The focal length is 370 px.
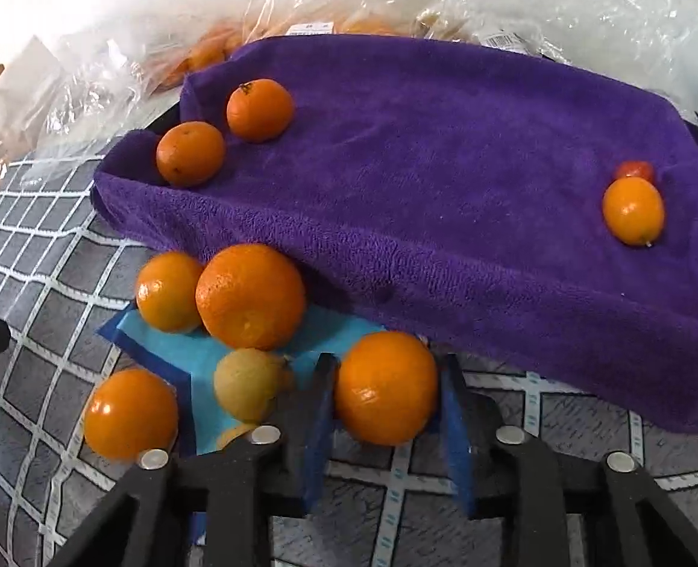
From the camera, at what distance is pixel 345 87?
0.819ft

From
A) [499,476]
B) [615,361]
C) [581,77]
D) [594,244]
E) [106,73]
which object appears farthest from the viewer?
[106,73]

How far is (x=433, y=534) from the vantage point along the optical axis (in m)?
0.09

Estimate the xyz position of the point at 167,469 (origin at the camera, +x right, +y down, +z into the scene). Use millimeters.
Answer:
(-40, 40, 66)

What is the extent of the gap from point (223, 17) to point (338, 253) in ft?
1.23

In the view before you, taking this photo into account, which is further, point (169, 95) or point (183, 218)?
point (169, 95)

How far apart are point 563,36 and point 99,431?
38.9 cm

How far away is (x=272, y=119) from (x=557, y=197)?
0.17 metres

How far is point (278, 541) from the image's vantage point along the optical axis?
0.10 metres

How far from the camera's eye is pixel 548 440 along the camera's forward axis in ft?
0.34

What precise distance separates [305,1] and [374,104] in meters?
0.18

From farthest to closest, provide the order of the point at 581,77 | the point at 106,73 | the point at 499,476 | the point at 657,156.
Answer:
1. the point at 106,73
2. the point at 581,77
3. the point at 657,156
4. the point at 499,476

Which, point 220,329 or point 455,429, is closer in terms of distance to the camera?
point 455,429

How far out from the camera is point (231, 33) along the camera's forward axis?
0.33 meters

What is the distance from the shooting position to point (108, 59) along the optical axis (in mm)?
281

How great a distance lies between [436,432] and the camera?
0.371 ft

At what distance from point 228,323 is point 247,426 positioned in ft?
0.11

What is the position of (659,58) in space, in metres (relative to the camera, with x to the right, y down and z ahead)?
(0.281, -0.209, 0.204)

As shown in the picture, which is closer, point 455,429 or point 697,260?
point 455,429

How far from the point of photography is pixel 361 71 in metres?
0.25

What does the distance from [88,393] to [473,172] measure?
0.21 meters

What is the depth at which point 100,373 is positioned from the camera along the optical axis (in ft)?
0.45

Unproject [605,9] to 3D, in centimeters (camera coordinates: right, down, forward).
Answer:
(22.0, -24.5, 20.1)
